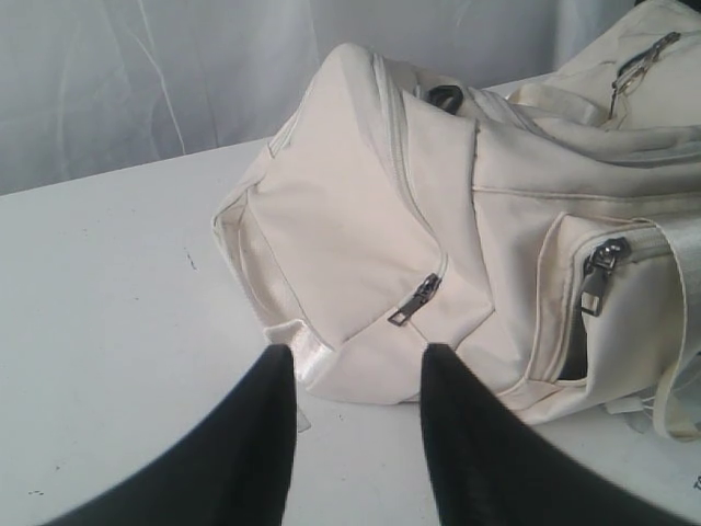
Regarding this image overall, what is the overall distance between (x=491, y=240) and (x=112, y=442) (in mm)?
245

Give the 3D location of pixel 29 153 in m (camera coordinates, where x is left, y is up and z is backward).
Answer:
(0.411, 0.108, -0.700)

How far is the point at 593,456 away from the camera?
28.4 centimetres

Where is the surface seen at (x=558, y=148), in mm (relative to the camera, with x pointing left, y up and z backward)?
(-95, 41, -247)

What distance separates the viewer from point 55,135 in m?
0.701

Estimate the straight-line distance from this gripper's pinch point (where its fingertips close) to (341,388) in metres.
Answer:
0.214

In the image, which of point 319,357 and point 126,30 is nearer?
point 319,357

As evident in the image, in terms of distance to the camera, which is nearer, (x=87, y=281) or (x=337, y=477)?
(x=337, y=477)

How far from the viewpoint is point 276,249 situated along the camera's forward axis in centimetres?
36.8

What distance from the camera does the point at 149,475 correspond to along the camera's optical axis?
0.234ft

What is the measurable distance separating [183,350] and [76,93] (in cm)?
46.1

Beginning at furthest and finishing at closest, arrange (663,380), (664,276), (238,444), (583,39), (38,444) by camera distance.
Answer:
(583,39), (38,444), (663,380), (664,276), (238,444)

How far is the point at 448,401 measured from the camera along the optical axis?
0.348 ft

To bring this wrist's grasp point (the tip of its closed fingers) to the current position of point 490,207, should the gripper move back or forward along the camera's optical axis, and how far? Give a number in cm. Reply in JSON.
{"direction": "forward", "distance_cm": 13.2}

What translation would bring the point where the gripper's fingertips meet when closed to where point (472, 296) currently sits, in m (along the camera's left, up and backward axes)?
(-0.061, 0.002, -0.154)

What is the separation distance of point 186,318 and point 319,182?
15.0 cm

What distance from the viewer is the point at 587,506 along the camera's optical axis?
6.2cm

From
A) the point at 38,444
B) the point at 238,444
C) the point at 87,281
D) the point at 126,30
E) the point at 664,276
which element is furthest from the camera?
the point at 126,30

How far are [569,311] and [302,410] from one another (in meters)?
0.167

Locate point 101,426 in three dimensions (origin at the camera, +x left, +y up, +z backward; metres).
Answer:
(0.149, -0.114, -0.328)

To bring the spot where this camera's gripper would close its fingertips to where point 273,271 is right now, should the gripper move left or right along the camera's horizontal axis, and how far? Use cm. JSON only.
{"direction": "left", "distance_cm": 5.2}

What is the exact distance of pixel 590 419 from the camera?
0.998 ft

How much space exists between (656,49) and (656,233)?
32.6 centimetres

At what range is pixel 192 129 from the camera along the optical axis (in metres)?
0.762

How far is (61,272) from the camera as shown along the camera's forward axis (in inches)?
19.03

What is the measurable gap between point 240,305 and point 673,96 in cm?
38.9

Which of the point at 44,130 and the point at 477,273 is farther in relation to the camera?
the point at 44,130
